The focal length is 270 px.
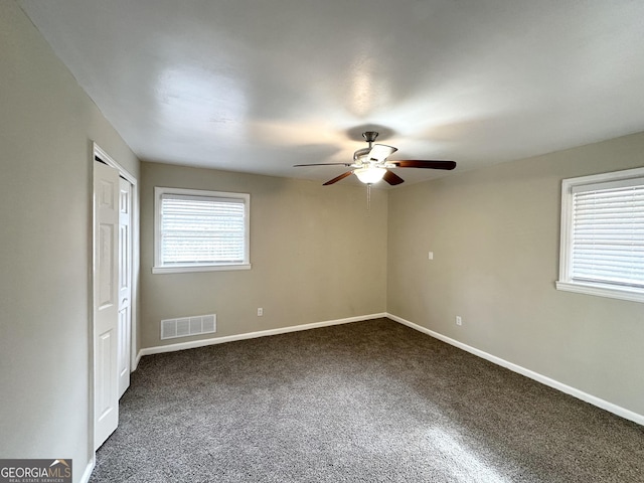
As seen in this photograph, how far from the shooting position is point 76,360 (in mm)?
1588

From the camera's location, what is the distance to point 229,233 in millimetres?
3893

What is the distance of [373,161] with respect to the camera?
7.45 feet

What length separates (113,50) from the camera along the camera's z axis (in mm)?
1330

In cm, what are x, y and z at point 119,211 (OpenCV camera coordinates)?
(-162, -24, 216)

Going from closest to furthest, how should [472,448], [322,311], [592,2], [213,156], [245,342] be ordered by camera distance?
[592,2] < [472,448] < [213,156] < [245,342] < [322,311]

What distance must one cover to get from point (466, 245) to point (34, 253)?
161 inches

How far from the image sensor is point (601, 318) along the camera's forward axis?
98.1 inches

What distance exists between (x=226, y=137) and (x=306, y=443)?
2617 mm

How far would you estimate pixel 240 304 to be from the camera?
396cm

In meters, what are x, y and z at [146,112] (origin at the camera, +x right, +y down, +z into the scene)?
(-1.31, -0.96, 2.01)

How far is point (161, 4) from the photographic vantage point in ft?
3.43

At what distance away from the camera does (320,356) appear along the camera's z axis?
137 inches

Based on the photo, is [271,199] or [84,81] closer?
[84,81]

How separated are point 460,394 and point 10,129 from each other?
11.7ft

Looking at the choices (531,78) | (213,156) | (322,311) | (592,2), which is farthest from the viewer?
(322,311)

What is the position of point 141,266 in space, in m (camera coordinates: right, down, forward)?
(-2.27, 0.31, 3.39)

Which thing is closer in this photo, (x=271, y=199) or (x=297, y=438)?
(x=297, y=438)

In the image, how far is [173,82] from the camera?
1592 millimetres

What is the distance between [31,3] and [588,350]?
4426 millimetres

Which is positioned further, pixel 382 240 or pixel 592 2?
pixel 382 240

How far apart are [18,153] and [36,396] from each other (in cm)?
105

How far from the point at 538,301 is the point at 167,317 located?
444 centimetres
